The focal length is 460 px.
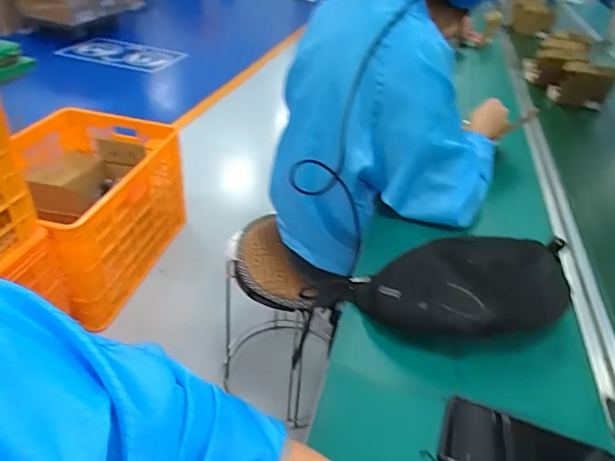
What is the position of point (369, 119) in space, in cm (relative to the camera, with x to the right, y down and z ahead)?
(9.2, -16.3, 66.5)

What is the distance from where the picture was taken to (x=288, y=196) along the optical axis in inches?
31.61

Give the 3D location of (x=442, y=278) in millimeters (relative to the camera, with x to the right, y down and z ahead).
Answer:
(163, 58, 544)

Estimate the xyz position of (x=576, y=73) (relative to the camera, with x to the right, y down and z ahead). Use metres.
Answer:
(0.894, -0.520, 1.472)

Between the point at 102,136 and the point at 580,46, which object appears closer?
the point at 102,136

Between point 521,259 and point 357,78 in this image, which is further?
point 357,78

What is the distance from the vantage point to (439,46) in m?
0.648

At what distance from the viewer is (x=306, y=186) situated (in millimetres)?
757

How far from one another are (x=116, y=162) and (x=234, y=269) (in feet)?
3.038

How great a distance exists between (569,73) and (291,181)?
4.033 feet

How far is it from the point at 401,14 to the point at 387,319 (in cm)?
45.3

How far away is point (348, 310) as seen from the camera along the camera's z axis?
22.07 inches

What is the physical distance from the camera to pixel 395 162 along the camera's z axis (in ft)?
2.331

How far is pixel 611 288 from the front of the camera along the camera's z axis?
151.6 centimetres

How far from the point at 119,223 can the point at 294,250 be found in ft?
2.426

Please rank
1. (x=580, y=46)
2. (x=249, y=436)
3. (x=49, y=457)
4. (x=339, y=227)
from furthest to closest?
(x=580, y=46) → (x=339, y=227) → (x=249, y=436) → (x=49, y=457)

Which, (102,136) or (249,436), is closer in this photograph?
(249,436)

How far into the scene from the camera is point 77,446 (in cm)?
20.8

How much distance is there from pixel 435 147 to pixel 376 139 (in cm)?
9.1

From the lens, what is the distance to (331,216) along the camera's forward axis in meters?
0.778

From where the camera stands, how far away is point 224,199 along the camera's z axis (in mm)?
2440

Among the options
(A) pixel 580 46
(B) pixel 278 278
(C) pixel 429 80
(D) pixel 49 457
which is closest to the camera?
(D) pixel 49 457

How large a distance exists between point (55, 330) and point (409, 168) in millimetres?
579
